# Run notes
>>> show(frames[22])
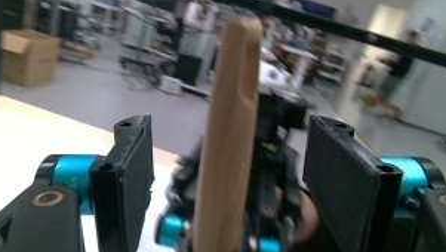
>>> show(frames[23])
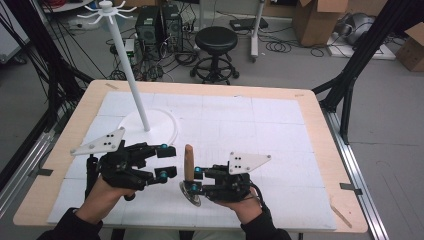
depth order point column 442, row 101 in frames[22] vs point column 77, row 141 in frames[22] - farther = Point column 442, row 101 in frames[22].
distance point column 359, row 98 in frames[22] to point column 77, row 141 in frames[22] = 4784 mm.
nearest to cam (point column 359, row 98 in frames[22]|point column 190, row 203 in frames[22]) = Point column 190, row 203 in frames[22].
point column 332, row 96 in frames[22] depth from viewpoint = 4815 mm.
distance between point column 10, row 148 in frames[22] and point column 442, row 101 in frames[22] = 4993 mm.
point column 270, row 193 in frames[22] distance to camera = 195 mm.
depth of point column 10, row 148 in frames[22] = 480 mm.
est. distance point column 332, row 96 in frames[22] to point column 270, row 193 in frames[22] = 4898 mm.
